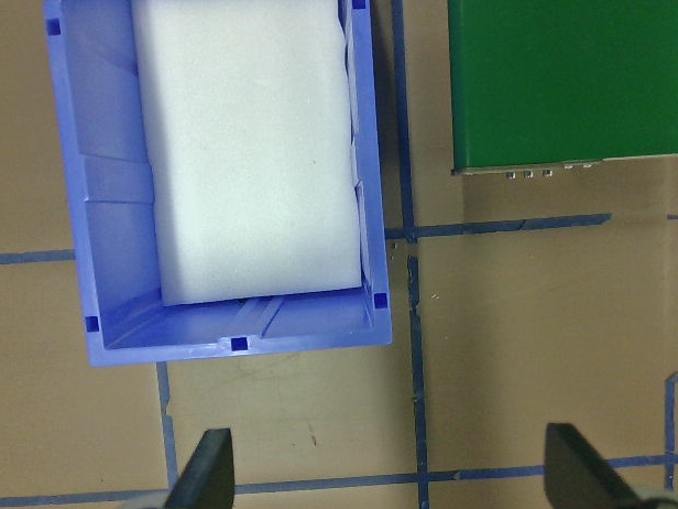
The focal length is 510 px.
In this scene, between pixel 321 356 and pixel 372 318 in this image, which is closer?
pixel 372 318

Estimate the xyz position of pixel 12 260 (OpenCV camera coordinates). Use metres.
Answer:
(-0.302, 0.006, 0.475)

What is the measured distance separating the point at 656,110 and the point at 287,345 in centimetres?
32.7

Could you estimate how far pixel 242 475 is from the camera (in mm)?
493

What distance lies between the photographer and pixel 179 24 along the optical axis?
41.9 cm

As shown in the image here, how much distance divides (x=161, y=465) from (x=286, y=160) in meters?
0.317

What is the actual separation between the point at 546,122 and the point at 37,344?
488 millimetres

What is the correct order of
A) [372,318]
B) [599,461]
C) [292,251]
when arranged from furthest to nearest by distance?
1. [292,251]
2. [372,318]
3. [599,461]

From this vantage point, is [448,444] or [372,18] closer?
[372,18]

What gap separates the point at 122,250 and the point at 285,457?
0.831 feet

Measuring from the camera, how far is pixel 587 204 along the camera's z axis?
45.9 cm

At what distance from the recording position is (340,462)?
1.608ft

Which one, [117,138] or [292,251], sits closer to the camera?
[117,138]

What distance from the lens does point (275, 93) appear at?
16.70 inches

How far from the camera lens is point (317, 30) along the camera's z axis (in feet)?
1.372

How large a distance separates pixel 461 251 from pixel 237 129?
22.6cm

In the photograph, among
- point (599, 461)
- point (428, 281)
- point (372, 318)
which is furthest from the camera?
point (428, 281)

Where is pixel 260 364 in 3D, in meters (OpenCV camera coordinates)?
(-0.074, 0.103, 0.481)

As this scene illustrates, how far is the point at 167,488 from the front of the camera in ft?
1.627

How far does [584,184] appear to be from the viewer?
45.7cm

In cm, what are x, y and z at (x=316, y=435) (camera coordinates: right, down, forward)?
(-2.2, 17.3, 48.8)

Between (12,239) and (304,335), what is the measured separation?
0.316 meters

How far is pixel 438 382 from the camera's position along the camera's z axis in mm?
479
